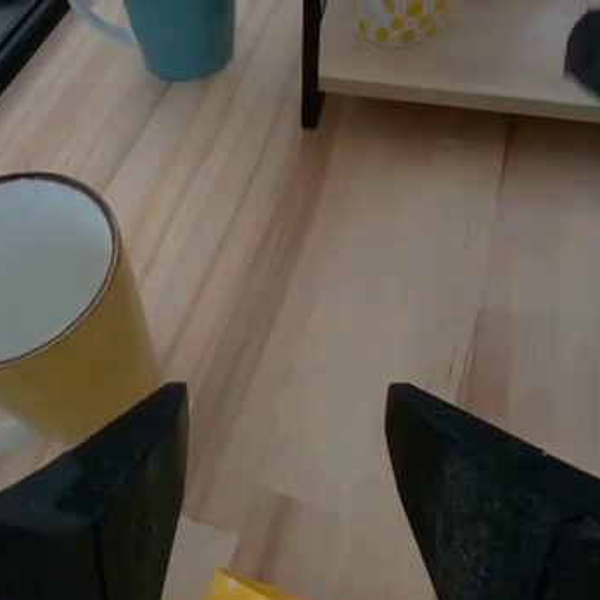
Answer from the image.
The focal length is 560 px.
If you set aside whichever of the blue mug @ (x=182, y=28) and the yellow mug @ (x=12, y=308) is farther from the camera, is the yellow mug @ (x=12, y=308) what remains?
Answer: yes
From which side should air be blown at the yellow mug @ (x=12, y=308) to move it away from the photo's middle, right or left?
Answer: right
If the two were slid sideways, each keeping its distance from the camera, until they overlapped in the picture, which of the yellow mug @ (x=12, y=308) or the blue mug @ (x=182, y=28) would be on top?
Answer: the yellow mug
As the wrist camera sees it, which direction, left or right, takes the gripper away from contact with the blue mug @ (x=182, y=28)?
Answer: right
If a caption for this image read 'the blue mug @ (x=182, y=28) is on the left, the yellow mug @ (x=12, y=308) is on the right', would the caption contain an error?
Answer: yes
